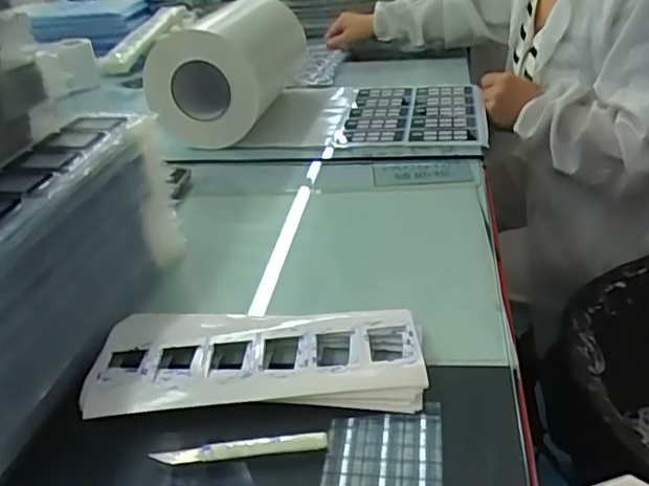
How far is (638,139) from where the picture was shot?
0.756 meters

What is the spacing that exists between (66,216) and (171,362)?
0.133m

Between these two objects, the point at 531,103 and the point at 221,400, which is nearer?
the point at 221,400

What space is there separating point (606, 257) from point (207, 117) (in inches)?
25.52

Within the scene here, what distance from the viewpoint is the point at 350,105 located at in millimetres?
970

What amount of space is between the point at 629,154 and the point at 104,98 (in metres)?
0.994

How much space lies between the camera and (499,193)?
123.8 cm

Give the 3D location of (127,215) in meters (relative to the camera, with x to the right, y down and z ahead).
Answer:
(-0.169, -0.024, 0.517)

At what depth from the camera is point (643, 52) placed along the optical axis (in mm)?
751

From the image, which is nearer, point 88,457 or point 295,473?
point 295,473

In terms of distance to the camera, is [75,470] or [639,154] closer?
[75,470]

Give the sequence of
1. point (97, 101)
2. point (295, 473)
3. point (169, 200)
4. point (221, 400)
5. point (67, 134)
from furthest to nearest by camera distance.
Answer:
point (97, 101) > point (169, 200) > point (67, 134) > point (221, 400) > point (295, 473)

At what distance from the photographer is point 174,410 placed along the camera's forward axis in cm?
40.1

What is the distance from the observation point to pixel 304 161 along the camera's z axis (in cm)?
77.1

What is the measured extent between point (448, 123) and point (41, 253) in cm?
62.1

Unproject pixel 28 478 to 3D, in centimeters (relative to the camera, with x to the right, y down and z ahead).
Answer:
(-19.8, 15.8, 40.4)

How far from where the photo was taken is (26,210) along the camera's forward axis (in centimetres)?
39.4

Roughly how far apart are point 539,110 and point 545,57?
10.4 centimetres

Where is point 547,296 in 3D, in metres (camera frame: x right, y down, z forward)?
(0.364, 0.088, 0.983)

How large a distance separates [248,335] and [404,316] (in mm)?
118

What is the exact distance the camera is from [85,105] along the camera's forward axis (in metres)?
1.236

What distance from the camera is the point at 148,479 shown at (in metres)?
0.411

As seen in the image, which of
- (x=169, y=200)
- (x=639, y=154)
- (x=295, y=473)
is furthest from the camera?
(x=639, y=154)
